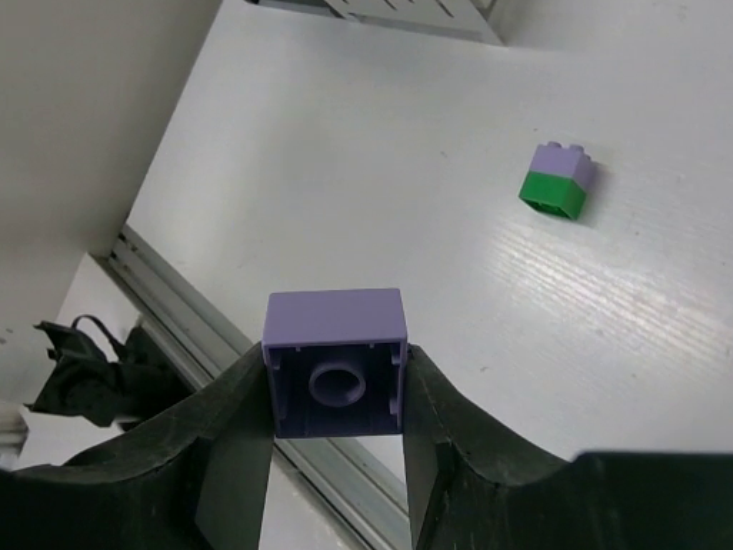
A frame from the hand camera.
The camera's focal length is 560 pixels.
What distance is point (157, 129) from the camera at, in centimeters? 78.6
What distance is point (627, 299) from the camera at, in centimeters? 35.2
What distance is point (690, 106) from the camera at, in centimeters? 35.2
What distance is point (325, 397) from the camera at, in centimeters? 13.4
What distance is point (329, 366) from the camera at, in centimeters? 12.9
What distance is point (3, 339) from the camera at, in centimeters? 46.7
